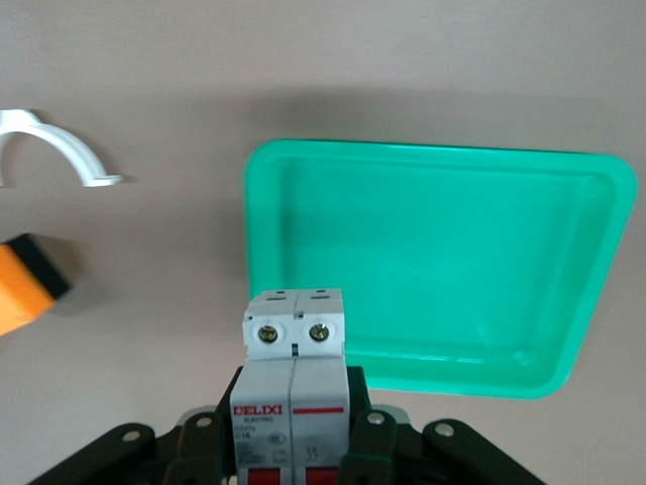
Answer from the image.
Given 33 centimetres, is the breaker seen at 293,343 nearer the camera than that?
Yes.
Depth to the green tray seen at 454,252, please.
38.1 centimetres.
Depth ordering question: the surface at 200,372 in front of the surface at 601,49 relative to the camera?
No.
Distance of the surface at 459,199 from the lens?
35.9 centimetres.
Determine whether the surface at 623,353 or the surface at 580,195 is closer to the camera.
The surface at 580,195.
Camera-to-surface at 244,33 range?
31.7 centimetres.
